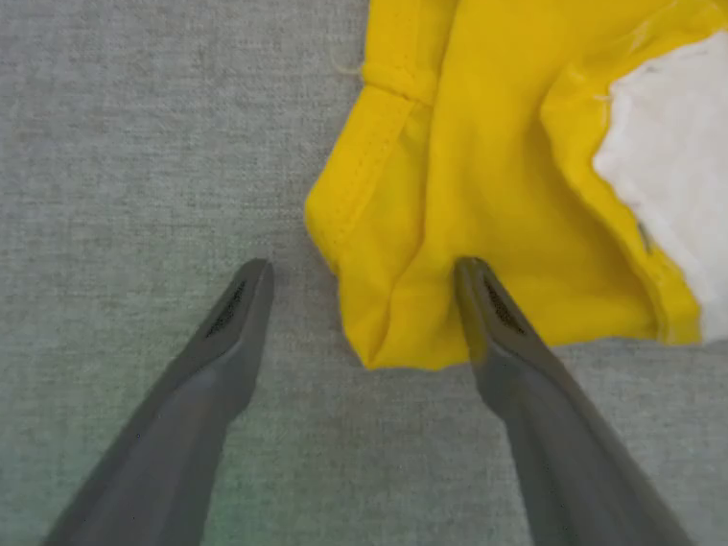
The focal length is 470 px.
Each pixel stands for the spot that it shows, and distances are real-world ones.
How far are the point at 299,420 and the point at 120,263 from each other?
4.9 cm

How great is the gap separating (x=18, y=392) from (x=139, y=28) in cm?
8.2

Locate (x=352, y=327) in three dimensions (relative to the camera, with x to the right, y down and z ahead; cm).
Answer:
(-0.2, 1.1, 9.5)

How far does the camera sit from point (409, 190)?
0.098m

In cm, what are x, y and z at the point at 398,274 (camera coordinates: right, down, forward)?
(0.7, 0.0, 9.8)

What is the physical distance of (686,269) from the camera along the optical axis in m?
0.083

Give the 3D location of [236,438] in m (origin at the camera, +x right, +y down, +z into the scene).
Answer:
(-0.025, 0.033, 0.094)

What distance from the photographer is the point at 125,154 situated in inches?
3.81

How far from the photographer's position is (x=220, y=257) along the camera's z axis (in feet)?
0.315

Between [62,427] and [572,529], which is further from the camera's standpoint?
[62,427]

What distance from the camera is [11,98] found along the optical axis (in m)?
0.096

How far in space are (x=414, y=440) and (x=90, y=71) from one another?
10.6cm

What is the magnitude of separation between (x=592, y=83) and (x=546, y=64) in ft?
0.037

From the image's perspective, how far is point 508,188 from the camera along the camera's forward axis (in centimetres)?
9.6

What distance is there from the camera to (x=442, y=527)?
0.318 ft

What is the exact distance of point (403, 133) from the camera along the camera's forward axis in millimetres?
99

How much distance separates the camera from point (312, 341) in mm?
96

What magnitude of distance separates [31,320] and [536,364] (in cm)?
9.7

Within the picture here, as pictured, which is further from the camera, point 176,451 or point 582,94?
point 582,94

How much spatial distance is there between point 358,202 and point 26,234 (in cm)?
7.0

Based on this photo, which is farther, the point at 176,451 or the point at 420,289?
the point at 420,289
